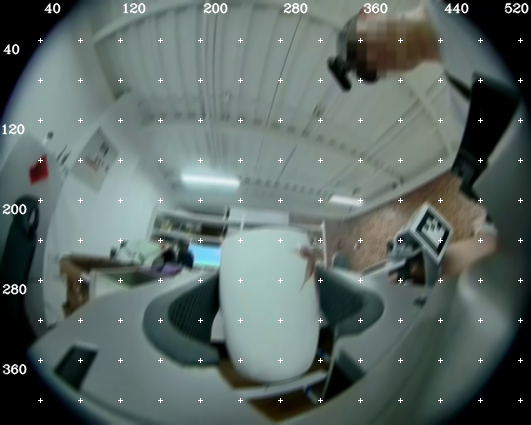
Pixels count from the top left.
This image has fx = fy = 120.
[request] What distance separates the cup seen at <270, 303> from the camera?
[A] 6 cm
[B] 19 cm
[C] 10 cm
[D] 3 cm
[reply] A
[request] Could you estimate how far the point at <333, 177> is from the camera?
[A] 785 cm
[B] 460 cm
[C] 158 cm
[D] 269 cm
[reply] D
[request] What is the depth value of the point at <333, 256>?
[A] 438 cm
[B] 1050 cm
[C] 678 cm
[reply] A
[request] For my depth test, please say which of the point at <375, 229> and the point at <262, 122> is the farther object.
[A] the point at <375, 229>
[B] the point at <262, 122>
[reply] A
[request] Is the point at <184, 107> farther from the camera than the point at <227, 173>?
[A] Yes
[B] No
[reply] B
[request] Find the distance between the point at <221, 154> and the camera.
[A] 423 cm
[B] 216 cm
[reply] B
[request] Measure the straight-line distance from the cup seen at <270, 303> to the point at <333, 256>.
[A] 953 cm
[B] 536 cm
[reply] B
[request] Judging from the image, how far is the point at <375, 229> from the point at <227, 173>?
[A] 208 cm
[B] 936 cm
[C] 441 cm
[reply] C
